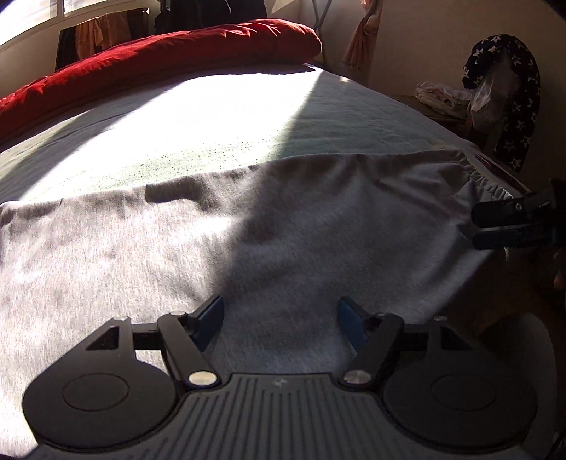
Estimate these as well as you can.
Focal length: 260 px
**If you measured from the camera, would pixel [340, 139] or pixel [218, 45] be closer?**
pixel [340, 139]

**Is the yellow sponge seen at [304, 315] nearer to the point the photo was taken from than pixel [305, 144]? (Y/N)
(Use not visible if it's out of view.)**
not visible

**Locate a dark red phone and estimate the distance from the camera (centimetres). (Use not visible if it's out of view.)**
not visible

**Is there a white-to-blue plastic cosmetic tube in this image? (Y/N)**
N.

